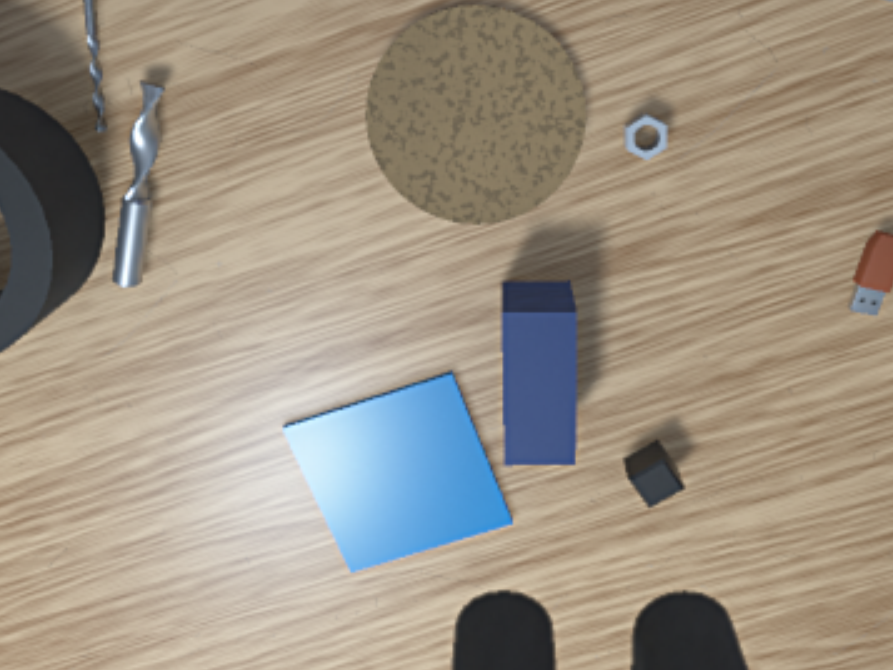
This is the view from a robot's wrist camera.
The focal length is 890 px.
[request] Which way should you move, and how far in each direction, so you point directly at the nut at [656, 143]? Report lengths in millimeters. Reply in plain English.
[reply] Move the gripper 51 millimetres right and 12 millimetres up.
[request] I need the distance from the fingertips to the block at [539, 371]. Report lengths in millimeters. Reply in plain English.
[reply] 253 millimetres from the fingertips.
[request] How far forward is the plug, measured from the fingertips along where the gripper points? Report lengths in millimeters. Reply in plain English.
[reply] Around 269 millimetres forward.
